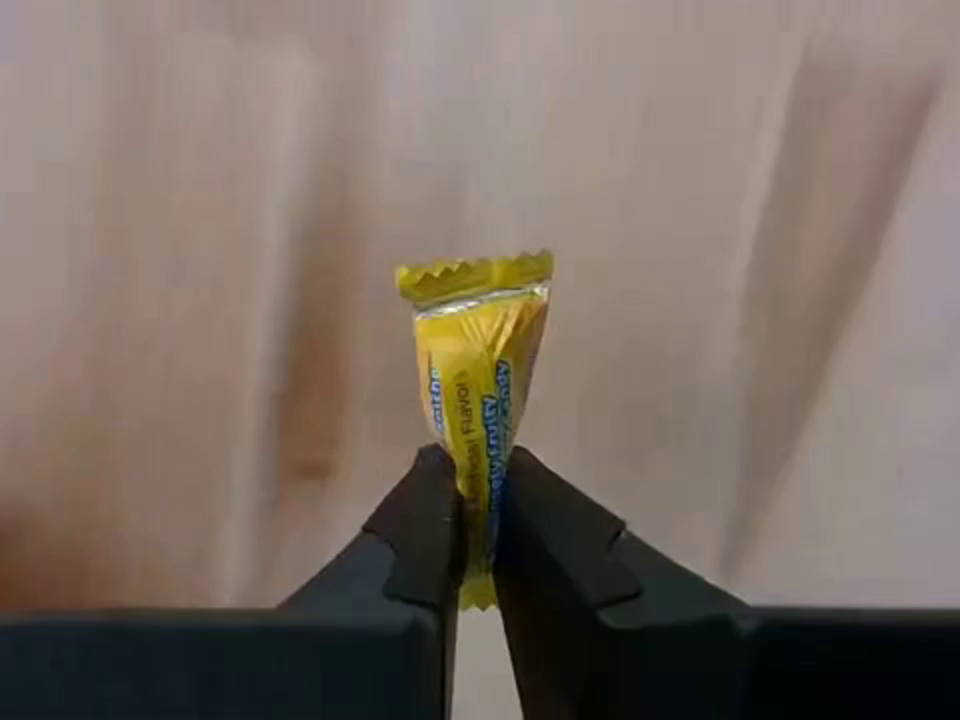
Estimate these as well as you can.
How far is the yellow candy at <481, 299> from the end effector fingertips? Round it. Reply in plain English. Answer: Straight-line range from the fingertips to the yellow candy at <481, 299>: 0.04 m.
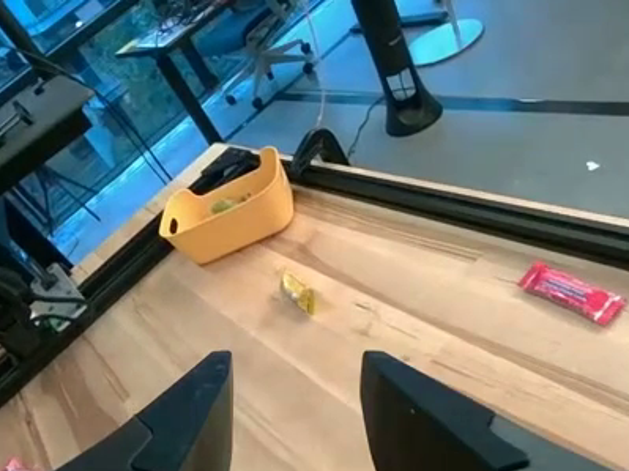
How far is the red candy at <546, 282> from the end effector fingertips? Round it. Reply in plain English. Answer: Straight-line range from the fingertips to the red candy at <546, 282>: 0.31 m.
